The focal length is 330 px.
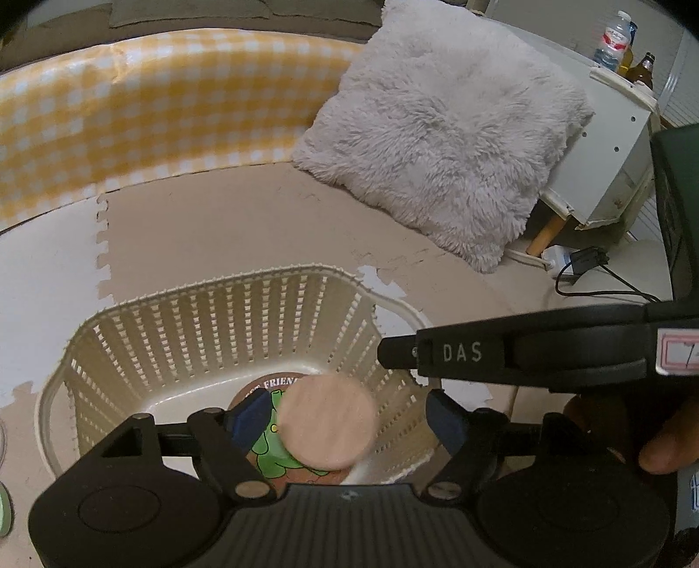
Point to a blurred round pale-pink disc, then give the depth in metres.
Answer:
(328, 421), 0.210 metres

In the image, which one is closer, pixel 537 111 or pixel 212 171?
pixel 537 111

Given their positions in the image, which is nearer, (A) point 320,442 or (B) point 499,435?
(B) point 499,435

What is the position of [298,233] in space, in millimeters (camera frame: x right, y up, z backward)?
(-61, 102, -381)

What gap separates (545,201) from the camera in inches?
17.65

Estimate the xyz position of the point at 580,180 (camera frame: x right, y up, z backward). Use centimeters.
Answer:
(36.7, 21.8, -38.4)

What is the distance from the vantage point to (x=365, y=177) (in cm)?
42.1

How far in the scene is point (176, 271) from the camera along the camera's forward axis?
296 mm

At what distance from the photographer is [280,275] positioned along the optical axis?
0.195 m

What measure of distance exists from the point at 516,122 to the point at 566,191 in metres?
0.176

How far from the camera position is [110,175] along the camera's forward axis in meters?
0.337

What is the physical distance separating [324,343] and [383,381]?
58mm

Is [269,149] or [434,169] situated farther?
[269,149]

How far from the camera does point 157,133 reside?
1.088 ft

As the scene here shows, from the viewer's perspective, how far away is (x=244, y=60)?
30.9cm

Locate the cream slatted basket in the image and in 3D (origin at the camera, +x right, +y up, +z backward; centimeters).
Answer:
(227, 323), at (-7.8, -0.3, -20.2)

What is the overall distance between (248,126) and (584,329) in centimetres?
50.7

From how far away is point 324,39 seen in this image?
35.8 centimetres

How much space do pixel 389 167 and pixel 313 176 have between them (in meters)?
0.144
